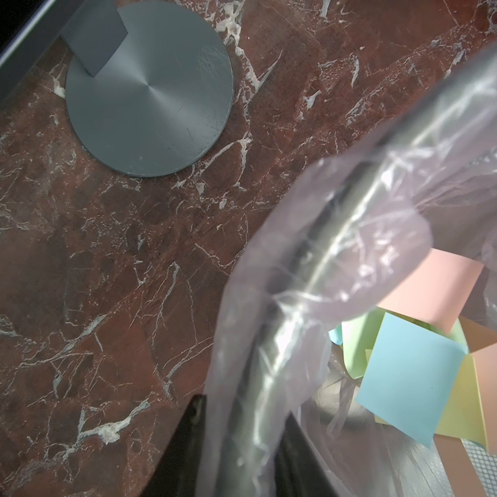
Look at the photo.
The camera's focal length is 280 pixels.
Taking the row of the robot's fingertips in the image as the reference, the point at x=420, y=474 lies below it.
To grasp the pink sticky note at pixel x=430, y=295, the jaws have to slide right.
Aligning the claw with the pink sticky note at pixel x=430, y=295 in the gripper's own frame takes 14.1 centimeters right and 3.2 centimeters down.
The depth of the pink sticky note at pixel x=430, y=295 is 20.0 centimeters.
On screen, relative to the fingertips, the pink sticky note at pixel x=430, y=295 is higher.
